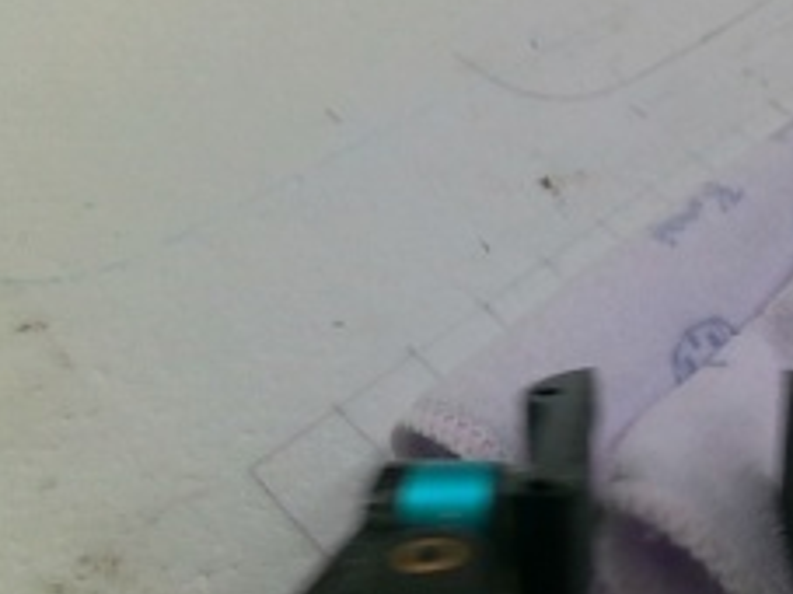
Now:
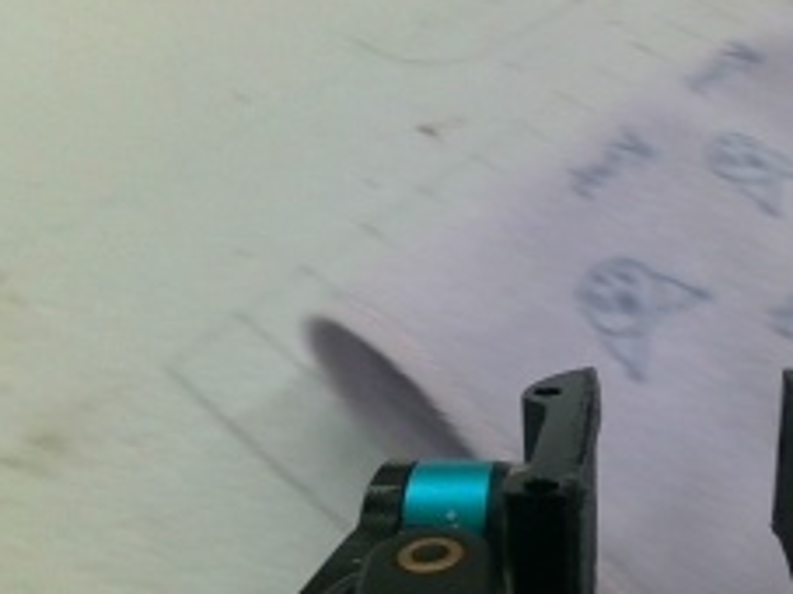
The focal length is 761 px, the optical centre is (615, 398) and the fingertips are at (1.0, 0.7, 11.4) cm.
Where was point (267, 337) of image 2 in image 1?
[367, 439]
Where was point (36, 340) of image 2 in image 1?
[89, 419]
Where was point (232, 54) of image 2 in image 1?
[320, 57]
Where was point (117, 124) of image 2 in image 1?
[185, 133]
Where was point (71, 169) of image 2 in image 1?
[130, 188]
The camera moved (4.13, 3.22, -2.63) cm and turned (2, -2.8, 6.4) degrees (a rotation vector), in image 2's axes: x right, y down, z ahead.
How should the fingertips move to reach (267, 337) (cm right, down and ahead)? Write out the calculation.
In image 1: (367, 439)
Lens distortion: small
With the camera's turn undone = (367, 439) rotated by (-2, 2.8, -6.4) degrees = (414, 490)
Disparity in y = 490 - 337 = 153 px
Pixels from centre = 490 - 398 = 92 px
Depth = (focal length * move down - pixels from centre * move ahead) / disparity = (761 * 3.22 - 92 * (-2.63)) / 153 = (2450.42 - (-241.96)) / 153 = 2692.38 / 153 = 17.6 cm
Right of the camera = (x - centre x) * depth / focal length = (267 - 615) * 17.6 / 761 = -8.0 cm
Down from the camera = (y - centre y) * depth / focal length = (337 - 398) * 17.6 / 761 = -1.4 cm
Offset = (right, down, depth) - fingertips = (-8.0, -1.4, 17.6) - (1.0, 0.7, 11.4) = (-9.0, -2.1, 6.2) cm
Between the fingers? no
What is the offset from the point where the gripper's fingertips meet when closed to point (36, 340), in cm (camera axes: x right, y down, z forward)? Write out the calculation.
In image 1: (89, 419)
Lens distortion: small
With the camera's turn undone = (89, 419) rotated by (-2, 2.8, -6.4) degrees = (148, 499)
Disparity in y = 499 - 340 = 159 px
Pixels from centre = 499 - 398 = 101 px
Depth = (focal length * move down - pixels from centre * move ahead) / disparity = (761 * 3.22 - 101 * (-2.63)) / 159 = (2450.42 - (-265.63)) / 159 = 2716.05 / 159 = 17.1 cm
Right of the camera ≈ -13.2 cm
Down from the camera ≈ -1.3 cm
Offset = (right, down, depth) - fingertips = (-13.2, -1.3, 17.1) - (1.0, 0.7, 11.4) = (-14.2, -2.0, 5.7) cm
Between the fingers? no
